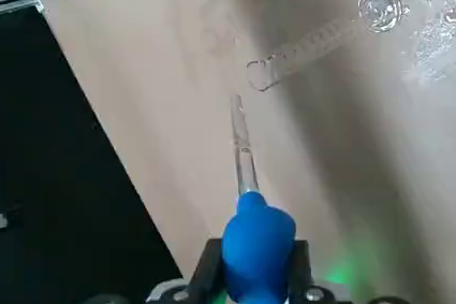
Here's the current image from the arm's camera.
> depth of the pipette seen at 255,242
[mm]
136
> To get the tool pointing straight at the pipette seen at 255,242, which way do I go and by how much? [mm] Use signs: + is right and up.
0, 15
